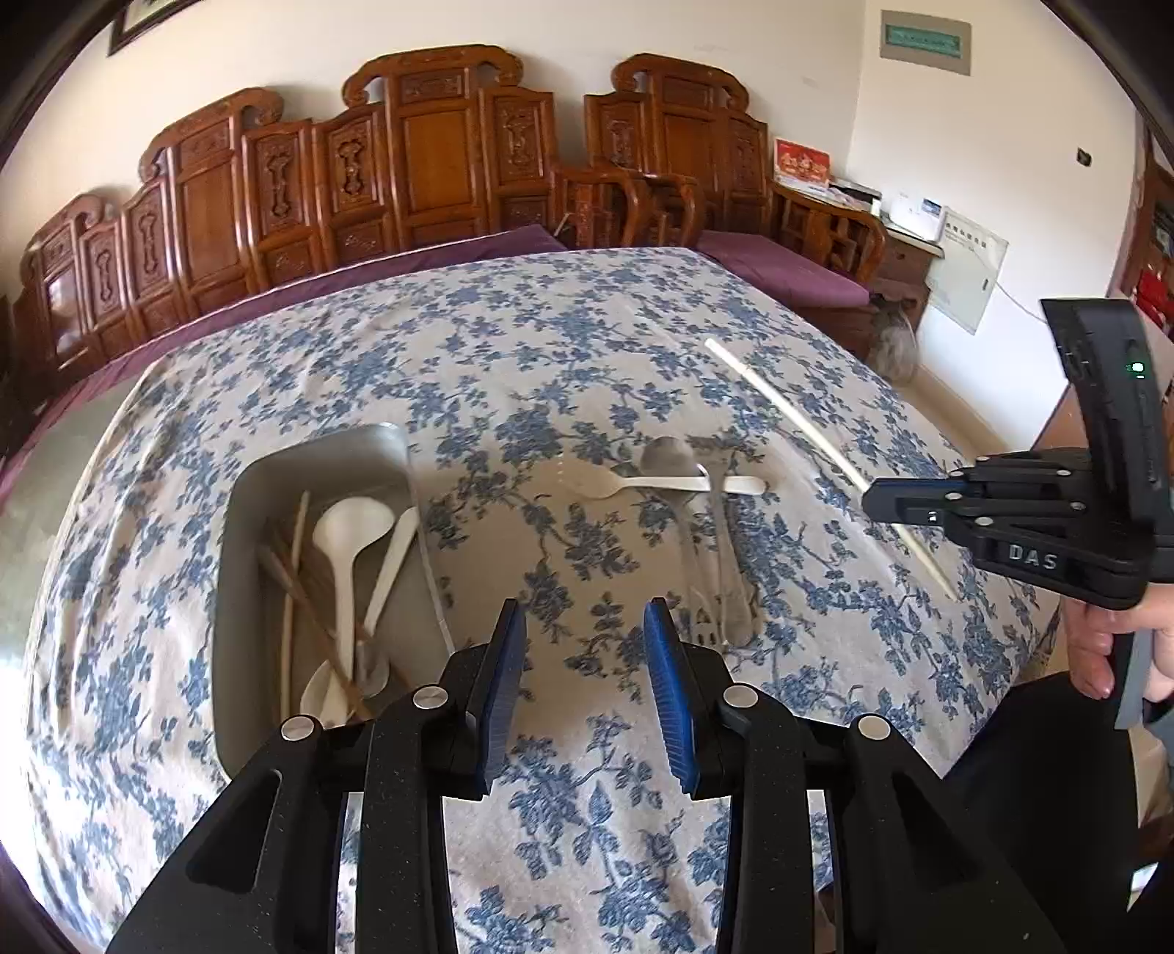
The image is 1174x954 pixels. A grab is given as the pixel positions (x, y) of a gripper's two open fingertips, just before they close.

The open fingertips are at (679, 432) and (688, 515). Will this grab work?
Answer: Yes

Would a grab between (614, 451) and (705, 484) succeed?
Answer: No

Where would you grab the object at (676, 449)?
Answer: [[660, 432], [679, 510]]

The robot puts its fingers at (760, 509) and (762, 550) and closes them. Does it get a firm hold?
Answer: No

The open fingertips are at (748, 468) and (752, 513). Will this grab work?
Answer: Yes

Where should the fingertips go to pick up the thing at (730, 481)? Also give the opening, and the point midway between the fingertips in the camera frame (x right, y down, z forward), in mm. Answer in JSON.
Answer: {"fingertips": [[739, 472], [743, 509]], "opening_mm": 36, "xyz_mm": [109, -7, 306]}

